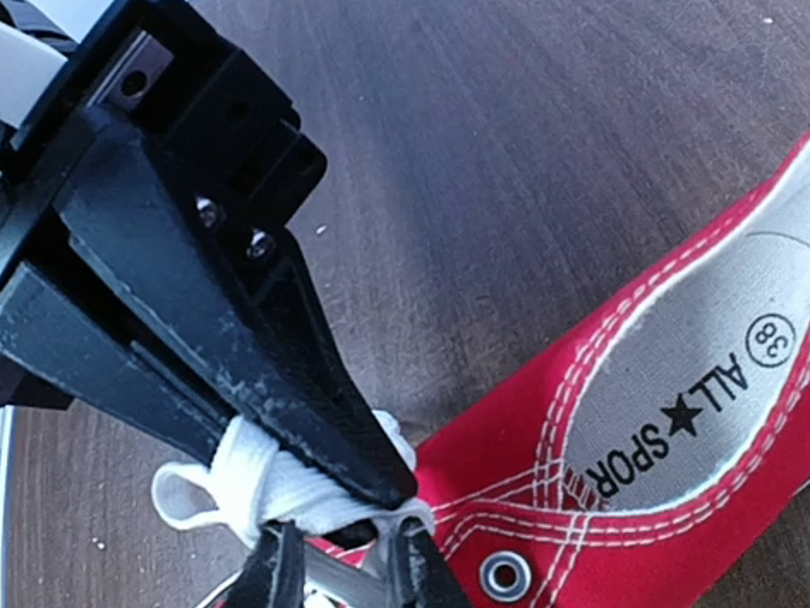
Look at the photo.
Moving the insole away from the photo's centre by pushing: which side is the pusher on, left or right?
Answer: left
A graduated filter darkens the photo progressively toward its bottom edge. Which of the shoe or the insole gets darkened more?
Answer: the shoe
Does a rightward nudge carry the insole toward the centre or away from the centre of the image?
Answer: away from the centre
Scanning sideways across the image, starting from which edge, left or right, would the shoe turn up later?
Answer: left
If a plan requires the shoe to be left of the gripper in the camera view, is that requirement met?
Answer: no
